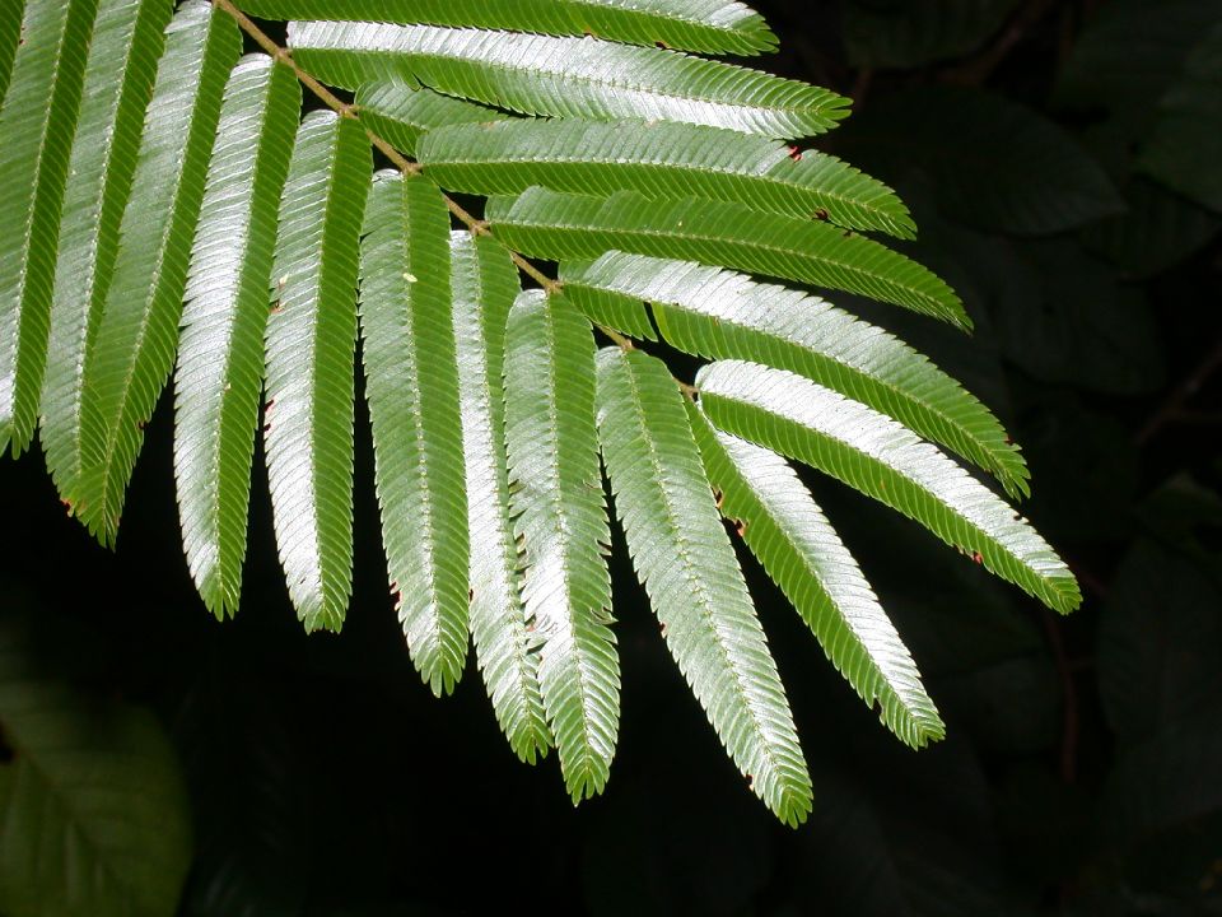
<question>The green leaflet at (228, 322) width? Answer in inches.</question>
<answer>Roughly 0.6 in</answer>
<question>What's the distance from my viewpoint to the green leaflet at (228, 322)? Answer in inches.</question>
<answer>Roughly 11.6 in</answer>
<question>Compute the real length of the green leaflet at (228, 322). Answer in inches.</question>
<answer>Roughly 3.9 in</answer>
